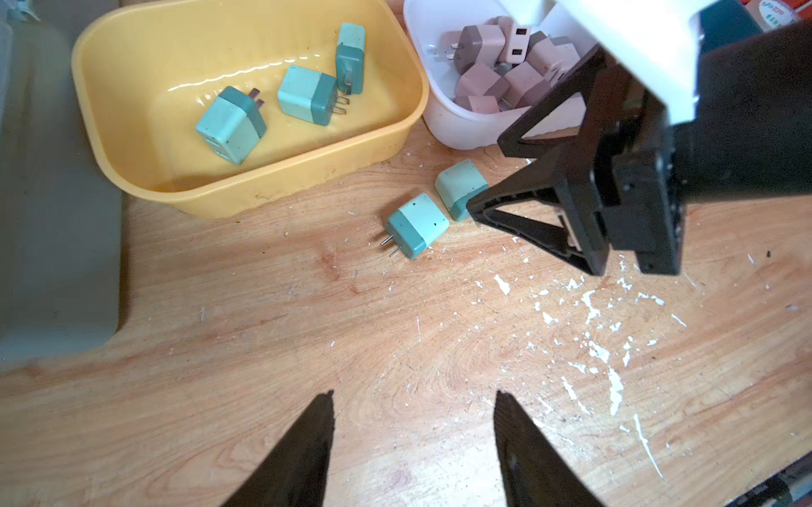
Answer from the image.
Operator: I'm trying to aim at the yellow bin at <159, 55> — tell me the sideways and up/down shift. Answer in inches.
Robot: left 8.6, up 4.5
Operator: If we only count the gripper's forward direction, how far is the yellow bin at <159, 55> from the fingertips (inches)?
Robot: 8.9
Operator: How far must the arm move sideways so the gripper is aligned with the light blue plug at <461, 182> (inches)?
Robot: right 1.9
